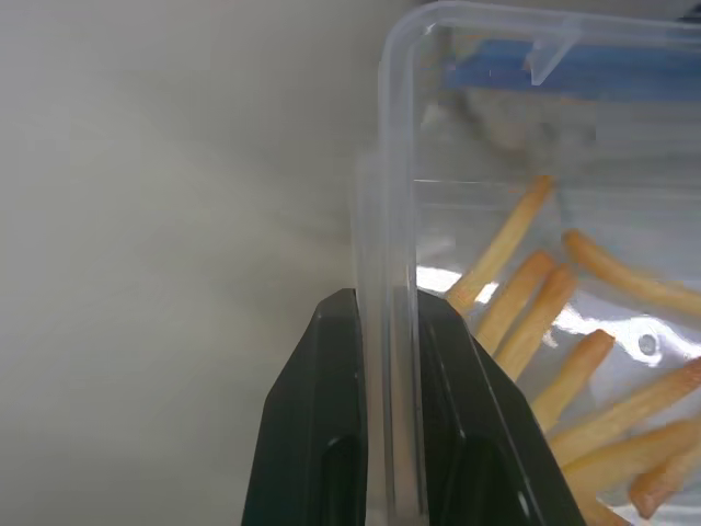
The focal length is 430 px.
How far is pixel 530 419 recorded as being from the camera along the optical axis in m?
0.062

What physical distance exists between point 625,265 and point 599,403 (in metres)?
0.047

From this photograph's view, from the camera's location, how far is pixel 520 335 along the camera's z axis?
0.129 metres

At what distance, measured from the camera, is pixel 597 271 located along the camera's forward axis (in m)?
0.139

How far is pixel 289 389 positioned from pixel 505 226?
9.9 cm

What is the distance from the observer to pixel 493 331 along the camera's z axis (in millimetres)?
126

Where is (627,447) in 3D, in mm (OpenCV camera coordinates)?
(79, 52, 122)

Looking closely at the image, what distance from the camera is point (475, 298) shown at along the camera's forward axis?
5.13 inches

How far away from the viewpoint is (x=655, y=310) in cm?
13.9

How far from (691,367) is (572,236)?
0.176 feet

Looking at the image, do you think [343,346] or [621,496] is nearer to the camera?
[343,346]

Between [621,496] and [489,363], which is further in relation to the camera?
[621,496]

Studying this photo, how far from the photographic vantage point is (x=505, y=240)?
137 mm

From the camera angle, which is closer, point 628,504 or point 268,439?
point 268,439

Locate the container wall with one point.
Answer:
[383,240]

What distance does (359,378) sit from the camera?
0.211ft

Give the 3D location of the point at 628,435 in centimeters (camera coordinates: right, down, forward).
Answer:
(8.0, 5.0, 12.3)

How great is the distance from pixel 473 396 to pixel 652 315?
0.360ft
